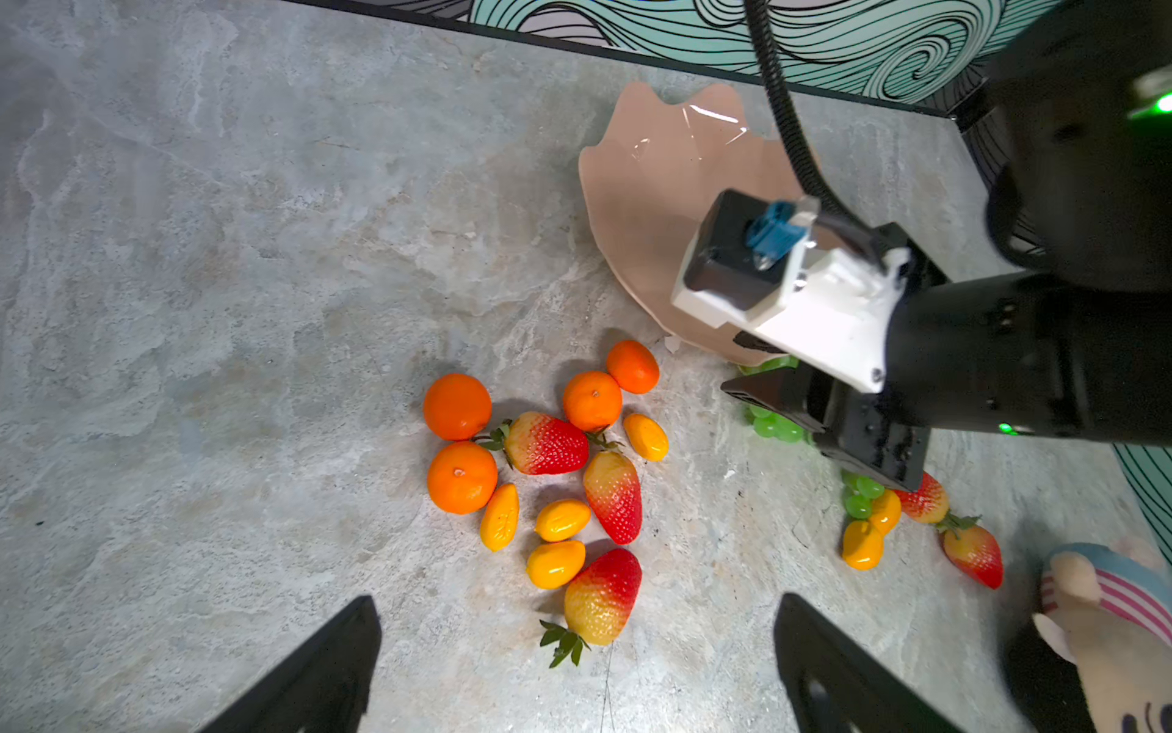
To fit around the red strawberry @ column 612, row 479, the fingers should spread 3.6 centimetres.
